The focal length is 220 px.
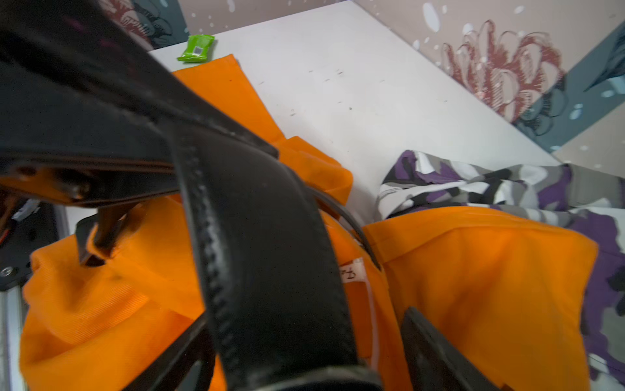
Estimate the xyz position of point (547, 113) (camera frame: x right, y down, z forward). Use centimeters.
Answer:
(45.0, -14.1, 41.6)

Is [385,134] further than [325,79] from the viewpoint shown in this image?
No

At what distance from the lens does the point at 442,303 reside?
0.21m

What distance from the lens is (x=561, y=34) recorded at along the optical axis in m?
0.36

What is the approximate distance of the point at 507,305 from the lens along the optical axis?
0.611 ft

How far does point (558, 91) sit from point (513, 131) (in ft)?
0.28

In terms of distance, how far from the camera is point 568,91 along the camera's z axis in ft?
1.26

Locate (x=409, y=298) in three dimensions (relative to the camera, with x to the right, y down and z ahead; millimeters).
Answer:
(98, 98, 219)

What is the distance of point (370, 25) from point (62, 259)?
2.284 ft

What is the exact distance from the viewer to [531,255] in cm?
21.2

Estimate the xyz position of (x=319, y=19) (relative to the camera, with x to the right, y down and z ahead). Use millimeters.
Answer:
(21, -410, 555)

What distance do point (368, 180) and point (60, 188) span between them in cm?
32.2

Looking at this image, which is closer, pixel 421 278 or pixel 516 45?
pixel 421 278

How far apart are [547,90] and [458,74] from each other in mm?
163

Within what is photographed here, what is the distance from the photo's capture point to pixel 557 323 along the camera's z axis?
18.9cm

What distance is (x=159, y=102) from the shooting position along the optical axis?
2.39 inches

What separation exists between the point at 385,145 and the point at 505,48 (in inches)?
12.50

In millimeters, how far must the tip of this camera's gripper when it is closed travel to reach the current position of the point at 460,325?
165

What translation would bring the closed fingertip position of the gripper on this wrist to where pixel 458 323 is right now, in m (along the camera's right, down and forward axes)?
(0.126, 0.054, 0.093)

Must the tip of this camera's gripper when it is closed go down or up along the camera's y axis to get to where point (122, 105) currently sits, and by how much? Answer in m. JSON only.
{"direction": "up", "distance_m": 0.072}

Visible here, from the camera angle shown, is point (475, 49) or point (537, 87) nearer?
point (537, 87)

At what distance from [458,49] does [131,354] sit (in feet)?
2.31

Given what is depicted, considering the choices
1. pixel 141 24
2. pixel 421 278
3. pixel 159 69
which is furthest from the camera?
pixel 141 24

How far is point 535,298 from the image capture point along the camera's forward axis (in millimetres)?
192

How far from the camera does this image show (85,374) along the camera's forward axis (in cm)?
15.8

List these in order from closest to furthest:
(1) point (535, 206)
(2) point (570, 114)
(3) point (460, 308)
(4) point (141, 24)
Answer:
(3) point (460, 308) → (1) point (535, 206) → (2) point (570, 114) → (4) point (141, 24)

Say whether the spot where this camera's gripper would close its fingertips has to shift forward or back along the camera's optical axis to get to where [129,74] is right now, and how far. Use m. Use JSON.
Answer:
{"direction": "back", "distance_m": 0.038}
